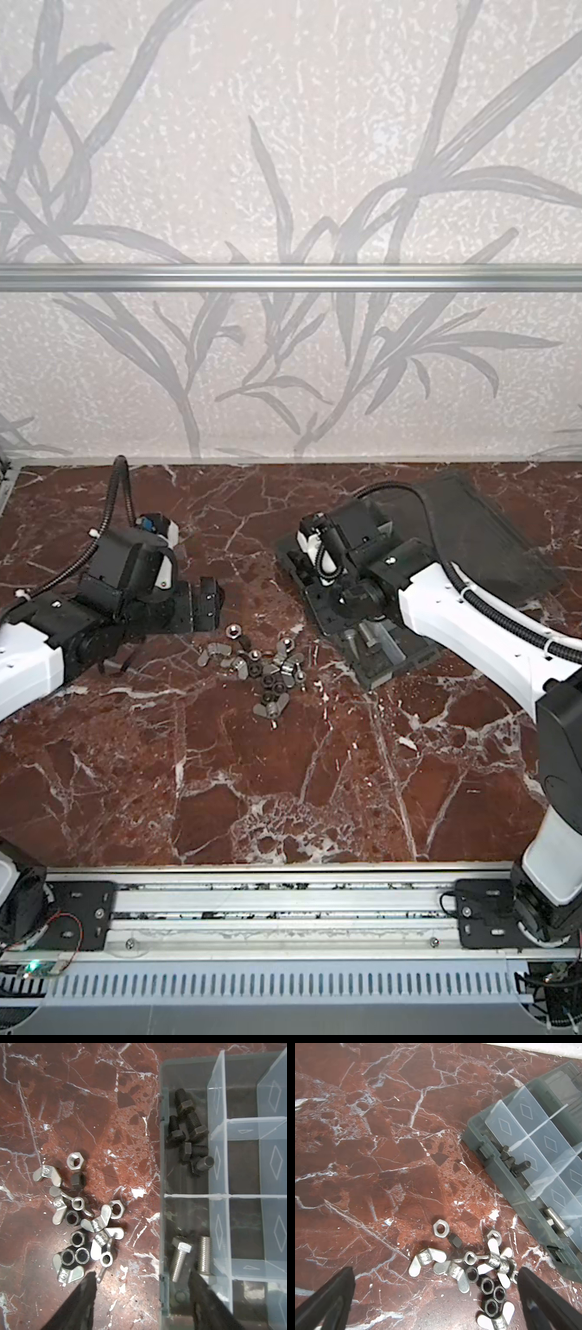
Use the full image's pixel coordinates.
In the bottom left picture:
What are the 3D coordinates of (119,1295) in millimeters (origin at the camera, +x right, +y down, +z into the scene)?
(-32, 137, 218)

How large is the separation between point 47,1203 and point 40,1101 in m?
0.152

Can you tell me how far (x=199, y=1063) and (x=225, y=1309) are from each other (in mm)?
222

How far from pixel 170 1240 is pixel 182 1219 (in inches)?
1.19

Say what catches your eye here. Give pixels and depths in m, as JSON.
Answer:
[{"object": "screws", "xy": [194, 1122], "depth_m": 0.210}]

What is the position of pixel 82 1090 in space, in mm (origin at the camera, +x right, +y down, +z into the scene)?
(-94, -139, 249)

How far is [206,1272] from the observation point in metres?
0.192

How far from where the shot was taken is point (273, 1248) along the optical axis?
0.614 feet

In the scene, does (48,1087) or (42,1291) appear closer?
(42,1291)

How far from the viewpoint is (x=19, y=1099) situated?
0.258 meters

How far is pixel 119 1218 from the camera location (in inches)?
8.49

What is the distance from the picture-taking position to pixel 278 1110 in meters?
0.181

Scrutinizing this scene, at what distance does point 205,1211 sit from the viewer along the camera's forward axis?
0.217 meters

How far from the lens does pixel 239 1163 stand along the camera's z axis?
21.7 centimetres

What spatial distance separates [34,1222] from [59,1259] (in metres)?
0.065

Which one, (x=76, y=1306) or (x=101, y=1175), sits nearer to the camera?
(x=76, y=1306)

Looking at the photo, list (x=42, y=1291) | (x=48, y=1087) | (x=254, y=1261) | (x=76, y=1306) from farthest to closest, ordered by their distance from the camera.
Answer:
1. (x=48, y=1087)
2. (x=42, y=1291)
3. (x=254, y=1261)
4. (x=76, y=1306)

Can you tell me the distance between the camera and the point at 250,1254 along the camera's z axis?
207 millimetres
